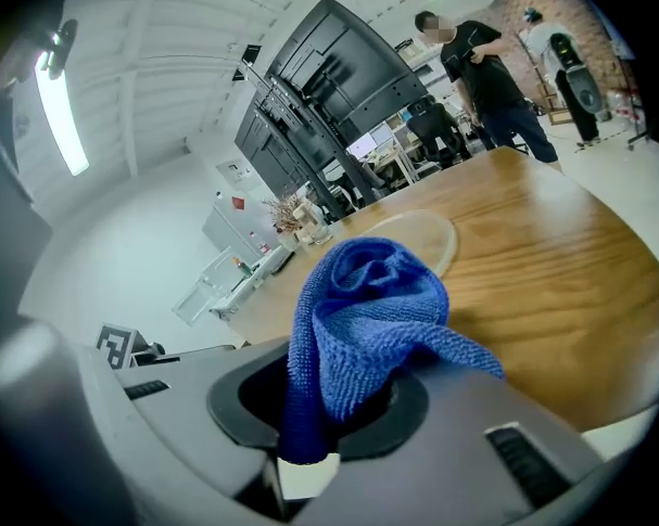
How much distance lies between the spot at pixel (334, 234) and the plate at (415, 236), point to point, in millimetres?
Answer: I'd say 378 millimetres.
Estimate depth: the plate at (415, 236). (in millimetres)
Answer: About 263 millimetres from the camera.
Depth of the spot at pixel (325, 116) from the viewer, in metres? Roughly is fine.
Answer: 0.65 metres, roughly.
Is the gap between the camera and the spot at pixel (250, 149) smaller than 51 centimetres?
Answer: no
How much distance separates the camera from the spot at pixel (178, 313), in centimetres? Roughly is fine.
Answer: I'd estimate 108 centimetres.
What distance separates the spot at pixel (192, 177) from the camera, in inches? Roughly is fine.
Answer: It's about 67 inches away.
